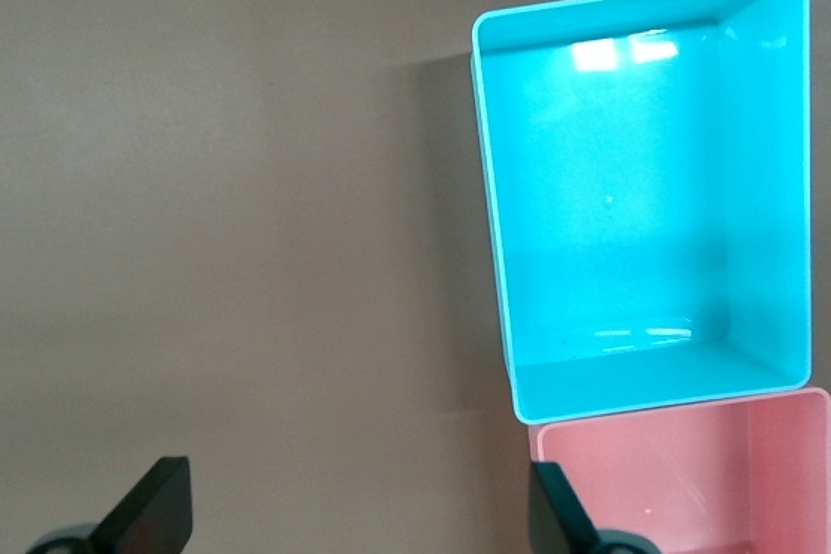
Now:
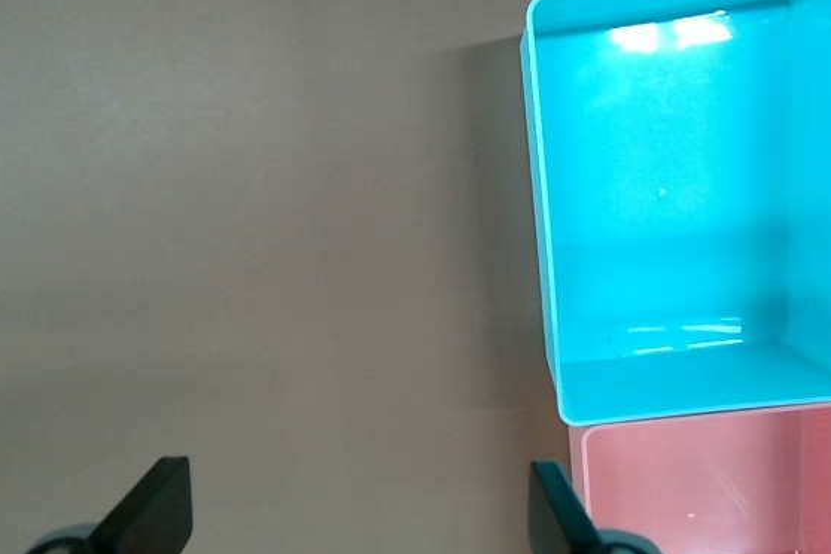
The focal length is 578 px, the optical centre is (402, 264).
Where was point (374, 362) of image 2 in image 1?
[338, 370]
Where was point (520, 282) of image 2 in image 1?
[477, 288]
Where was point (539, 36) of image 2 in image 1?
[486, 53]
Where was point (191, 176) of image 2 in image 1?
[153, 191]
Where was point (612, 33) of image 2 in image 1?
[556, 50]
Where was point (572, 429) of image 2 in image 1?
[530, 428]
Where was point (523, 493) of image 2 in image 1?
[486, 495]
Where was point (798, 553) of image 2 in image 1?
[749, 543]
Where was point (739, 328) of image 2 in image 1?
[687, 328]
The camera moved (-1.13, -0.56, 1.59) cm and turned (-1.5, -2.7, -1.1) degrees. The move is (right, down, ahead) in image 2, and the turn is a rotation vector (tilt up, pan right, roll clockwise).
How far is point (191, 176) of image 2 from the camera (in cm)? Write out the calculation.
In image 1: (153, 191)
Lens distortion: small
Without the rotation = (153, 191) rotated by (1.5, 2.7, 1.1) degrees = (185, 173)
Disparity in x = 185 - 191 = -6 px, too small to triangulate
Estimated depth ≈ 51.6 cm
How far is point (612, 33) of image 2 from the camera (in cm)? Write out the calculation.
In image 1: (556, 50)
Lens distortion: small
Without the rotation = (556, 50) rotated by (1.5, 2.7, 1.1) degrees = (592, 33)
Disparity in x = 592 - 612 = -20 px
Pixels from centre = 592 - 402 = 190 px
Depth = (focal length · move right - pixels from centre · move ahead) / disparity = (578 · (-1.13) - 190 · 1.59) / (-20) = (-653.14 - 302.1) / (-20) = -955.24 / (-20) = 47.8 cm
